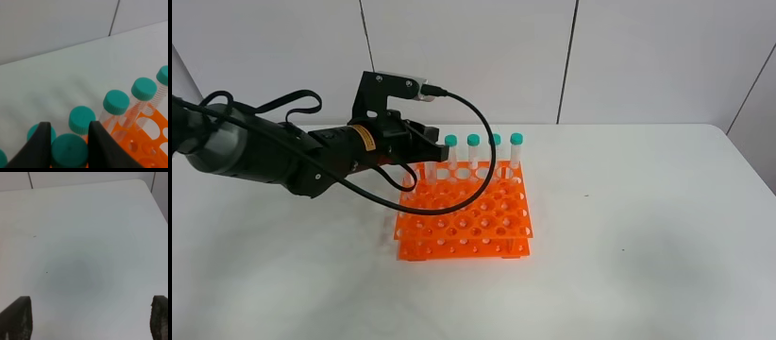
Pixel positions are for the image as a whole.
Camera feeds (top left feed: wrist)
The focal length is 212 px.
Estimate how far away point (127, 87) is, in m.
0.368
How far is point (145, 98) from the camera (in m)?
0.209
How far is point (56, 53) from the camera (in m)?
0.422
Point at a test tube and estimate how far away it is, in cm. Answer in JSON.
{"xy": [69, 151], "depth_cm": 11.1}
